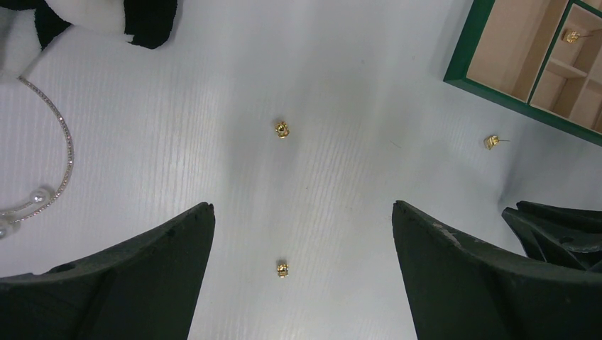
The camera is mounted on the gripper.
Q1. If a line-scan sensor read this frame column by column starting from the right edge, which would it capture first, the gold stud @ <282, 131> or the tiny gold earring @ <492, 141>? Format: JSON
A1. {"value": "the tiny gold earring"}

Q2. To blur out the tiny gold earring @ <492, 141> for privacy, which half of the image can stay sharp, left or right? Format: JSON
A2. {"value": "left"}

